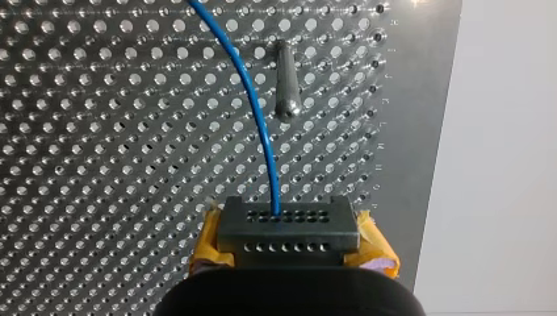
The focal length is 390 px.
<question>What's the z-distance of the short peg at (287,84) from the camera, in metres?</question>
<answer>0.20m</answer>
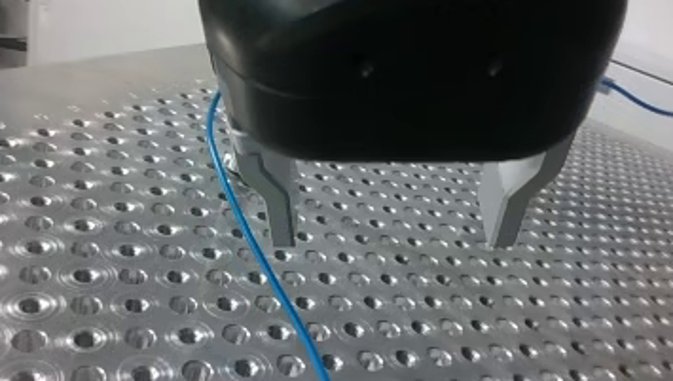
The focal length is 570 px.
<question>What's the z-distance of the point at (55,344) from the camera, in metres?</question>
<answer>0.16m</answer>
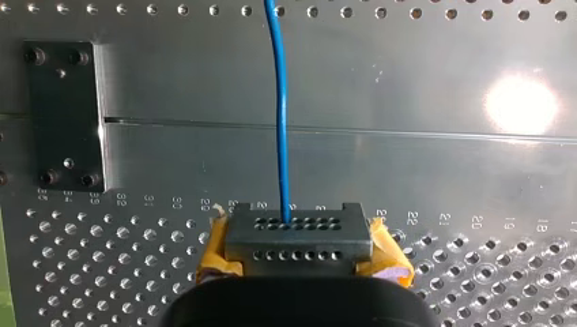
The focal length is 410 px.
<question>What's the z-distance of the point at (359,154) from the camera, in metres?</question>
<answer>0.26m</answer>
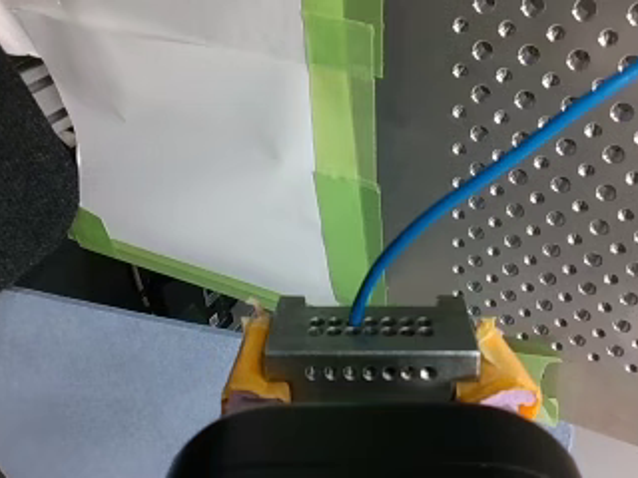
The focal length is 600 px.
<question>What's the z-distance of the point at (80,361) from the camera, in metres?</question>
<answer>0.56m</answer>
